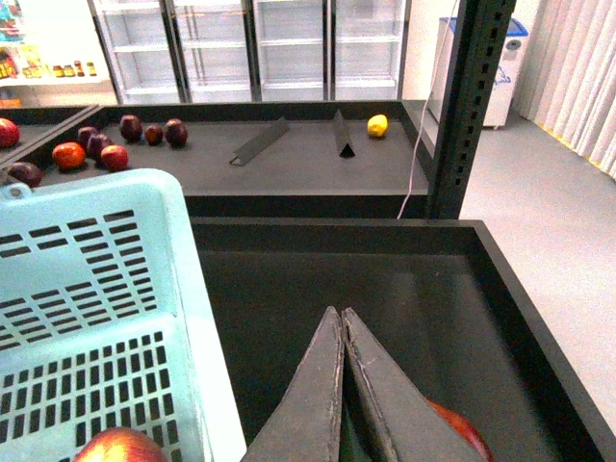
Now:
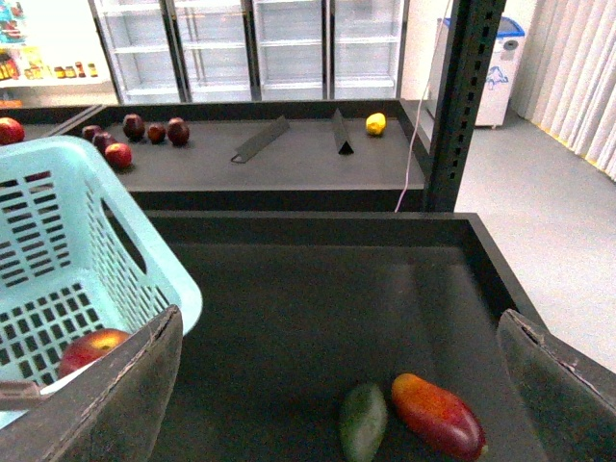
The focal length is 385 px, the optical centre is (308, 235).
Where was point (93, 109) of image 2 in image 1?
[91, 109]
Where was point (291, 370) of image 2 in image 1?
hidden
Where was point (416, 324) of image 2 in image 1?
[420, 337]
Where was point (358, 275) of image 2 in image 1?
[360, 284]
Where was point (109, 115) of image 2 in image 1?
[105, 115]
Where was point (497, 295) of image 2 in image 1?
[503, 306]
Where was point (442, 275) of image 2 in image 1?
[446, 285]
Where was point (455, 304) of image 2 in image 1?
[461, 316]
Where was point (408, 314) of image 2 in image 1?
[412, 326]
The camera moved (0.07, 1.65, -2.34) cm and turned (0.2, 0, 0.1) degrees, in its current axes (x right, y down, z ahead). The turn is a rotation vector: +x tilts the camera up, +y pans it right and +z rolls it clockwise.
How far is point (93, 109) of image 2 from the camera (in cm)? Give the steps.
Match in image 1: (91, 109)
Lens distortion: small
Without the rotation = (91, 109) rotated by (-0.2, 0, -0.1) degrees = (91, 111)
Shift in x = 91 - 93 = -2 px, too small to triangulate
Depth by eye: about 147.6 cm
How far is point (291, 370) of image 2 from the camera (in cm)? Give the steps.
Match in image 1: hidden, so can't triangulate
Depth by eye: about 55.9 cm
